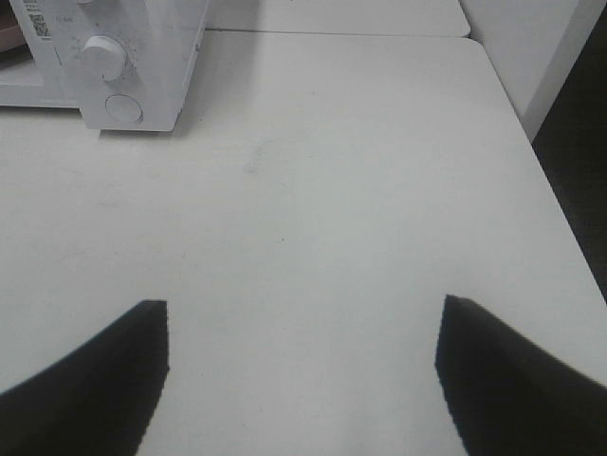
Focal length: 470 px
Is the point at (x=111, y=430) more in the foreground than the point at (x=535, y=328)? Return a boolean.
Answer: true
Is the point at (x=502, y=366) more in the foreground than the point at (x=311, y=50)? Return a boolean.
Answer: true
Is the point at (x=82, y=366) more in the foreground than the point at (x=103, y=173)? Return a boolean.
Answer: true
camera to the point at (x=374, y=334) distance pls
No need to be exact.
Answer: The point at (x=374, y=334) sits about 0.38 meters away.
Estimate, in the real 3D scene, the distance from the point at (x=103, y=173) to the point at (x=82, y=366). No need to be exact.
Answer: Approximately 0.45 meters.
